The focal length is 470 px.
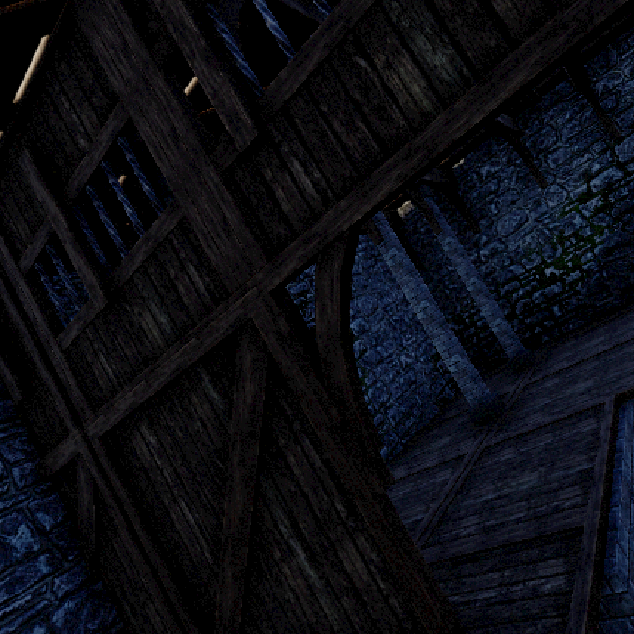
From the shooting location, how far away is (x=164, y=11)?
10.8 ft

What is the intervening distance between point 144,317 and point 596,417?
5.76m

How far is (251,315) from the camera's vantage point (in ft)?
11.5

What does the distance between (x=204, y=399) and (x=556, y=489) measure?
151 inches

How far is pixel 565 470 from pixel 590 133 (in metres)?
10.2

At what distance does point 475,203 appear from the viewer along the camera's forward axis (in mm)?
13821

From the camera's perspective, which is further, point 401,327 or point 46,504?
point 401,327

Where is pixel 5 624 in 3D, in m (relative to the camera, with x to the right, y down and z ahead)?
(-3.17, 3.16, 5.29)

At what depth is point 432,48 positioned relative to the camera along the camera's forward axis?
241cm

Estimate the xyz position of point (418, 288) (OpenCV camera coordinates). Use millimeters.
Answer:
(2057, -556, 9199)

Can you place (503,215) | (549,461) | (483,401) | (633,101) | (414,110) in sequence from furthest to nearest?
(503,215) > (633,101) > (483,401) > (549,461) > (414,110)

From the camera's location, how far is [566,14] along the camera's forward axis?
6.55 feet

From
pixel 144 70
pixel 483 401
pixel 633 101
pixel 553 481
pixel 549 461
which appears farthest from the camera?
pixel 633 101

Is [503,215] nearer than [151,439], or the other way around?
[151,439]

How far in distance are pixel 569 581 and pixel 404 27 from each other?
4017mm

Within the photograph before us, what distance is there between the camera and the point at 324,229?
3.00m

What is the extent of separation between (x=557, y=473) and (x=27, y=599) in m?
6.01

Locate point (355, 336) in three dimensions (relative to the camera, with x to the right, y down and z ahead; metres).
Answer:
(1.02, 0.48, 11.85)

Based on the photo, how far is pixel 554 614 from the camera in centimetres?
328

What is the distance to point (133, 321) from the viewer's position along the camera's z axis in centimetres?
443

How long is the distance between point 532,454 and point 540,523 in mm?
1947

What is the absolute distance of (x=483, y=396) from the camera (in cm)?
888

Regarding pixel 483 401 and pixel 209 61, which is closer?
pixel 209 61
